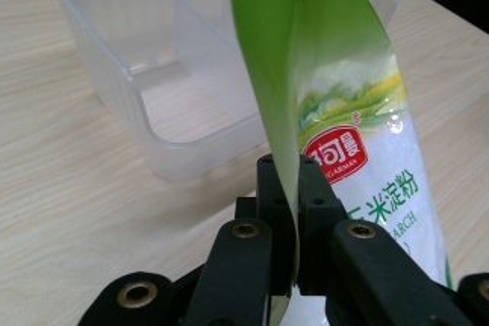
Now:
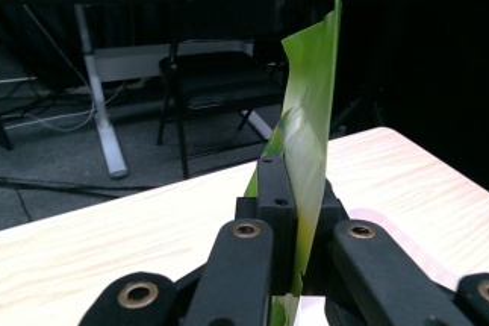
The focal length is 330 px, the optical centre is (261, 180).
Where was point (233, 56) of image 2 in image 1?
out of view
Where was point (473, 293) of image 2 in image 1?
on the gripper
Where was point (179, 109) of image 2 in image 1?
out of view
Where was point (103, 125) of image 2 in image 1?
out of view
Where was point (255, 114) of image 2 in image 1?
out of view
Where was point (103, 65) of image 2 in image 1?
out of view
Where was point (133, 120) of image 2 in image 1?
out of view
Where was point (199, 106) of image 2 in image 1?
out of view
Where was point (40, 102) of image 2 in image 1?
out of view
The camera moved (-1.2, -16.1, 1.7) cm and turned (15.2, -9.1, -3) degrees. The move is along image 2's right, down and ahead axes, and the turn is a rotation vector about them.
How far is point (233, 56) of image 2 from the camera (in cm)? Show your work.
Same point in image 1: out of view, so can't triangulate
Depth ≈ 138.5 cm
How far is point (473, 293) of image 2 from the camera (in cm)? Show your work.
Same point in image 1: it moves with the camera, so can't triangulate
Depth ≈ 6.0 cm
